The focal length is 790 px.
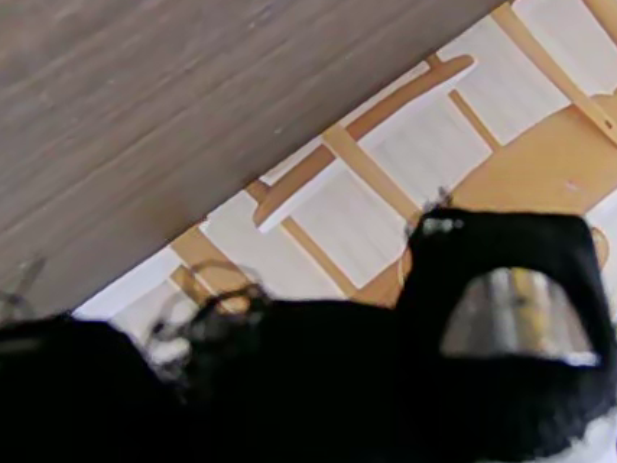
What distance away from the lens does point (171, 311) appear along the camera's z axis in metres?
0.391

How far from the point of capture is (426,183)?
401 millimetres

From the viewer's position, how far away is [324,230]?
397 mm

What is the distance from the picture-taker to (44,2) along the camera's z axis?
13.8 cm

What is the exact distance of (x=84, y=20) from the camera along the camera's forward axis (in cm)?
15.4

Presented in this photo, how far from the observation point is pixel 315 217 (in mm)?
397

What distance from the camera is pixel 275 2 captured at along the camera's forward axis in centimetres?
21.3
